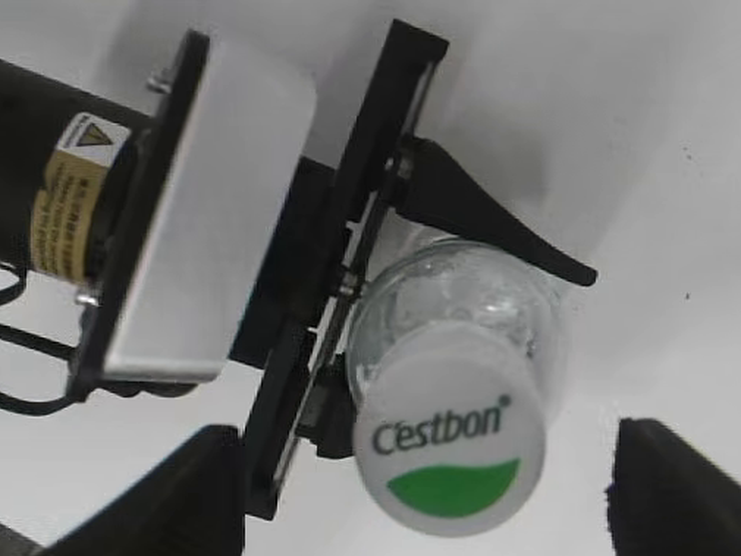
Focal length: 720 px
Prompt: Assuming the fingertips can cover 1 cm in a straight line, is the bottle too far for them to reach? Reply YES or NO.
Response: YES

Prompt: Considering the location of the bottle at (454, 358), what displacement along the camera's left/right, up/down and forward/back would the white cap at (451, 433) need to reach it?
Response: Right by 0.1 cm, then up by 1.1 cm, then forward by 0.3 cm

